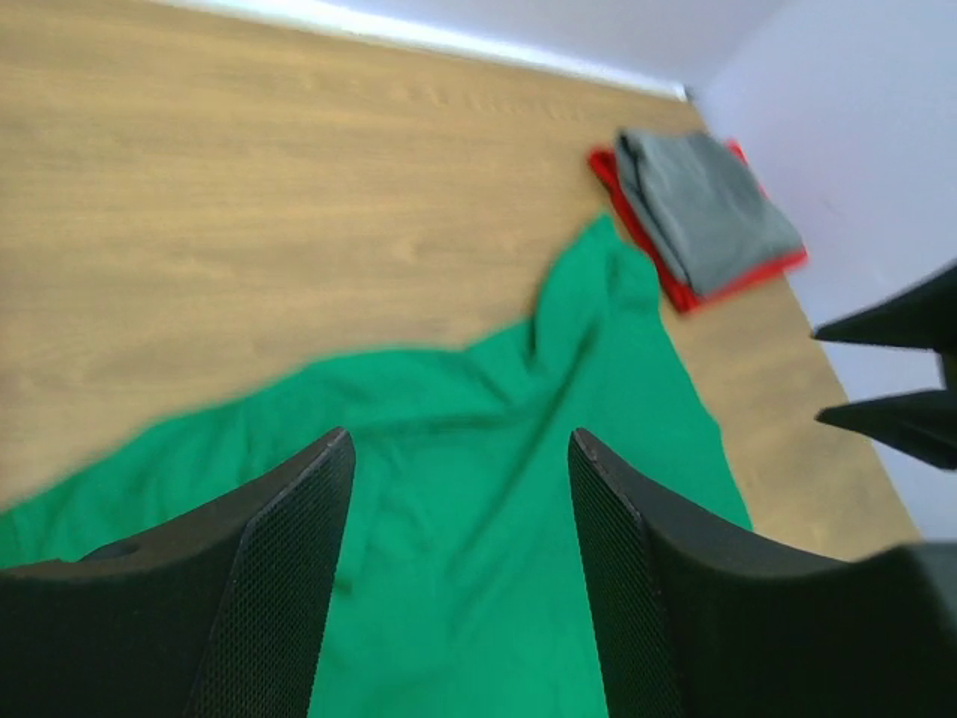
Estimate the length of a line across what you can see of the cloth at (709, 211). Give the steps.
Actual span ≈ 18.7 cm
Edges: (663, 134), (746, 272)
Span in pixels = sqrt((746 - 663)^2 + (272 - 134)^2) = 161 px
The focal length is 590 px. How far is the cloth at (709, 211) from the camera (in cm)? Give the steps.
Distance from the camera = focal length * actual span / span in pixels = 590 * 18.7 / 161 = 68.5 cm
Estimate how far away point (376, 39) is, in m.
0.564
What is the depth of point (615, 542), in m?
0.096
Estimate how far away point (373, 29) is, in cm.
56.8
